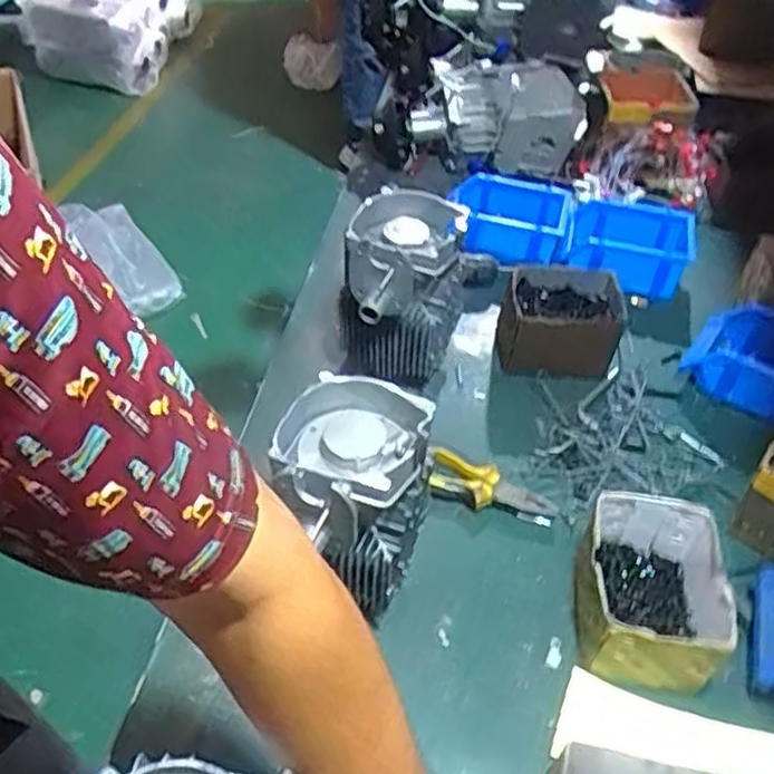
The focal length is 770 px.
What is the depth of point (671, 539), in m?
0.66
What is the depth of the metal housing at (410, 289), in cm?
86.5
